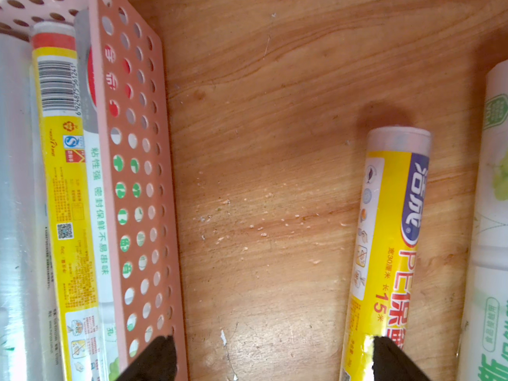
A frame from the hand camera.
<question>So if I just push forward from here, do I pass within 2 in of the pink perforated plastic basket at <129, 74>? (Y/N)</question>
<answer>N</answer>
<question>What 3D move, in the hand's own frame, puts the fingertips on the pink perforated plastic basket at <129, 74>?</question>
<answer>left by 3.8 in / up by 3.3 in / forward by 4.8 in</answer>
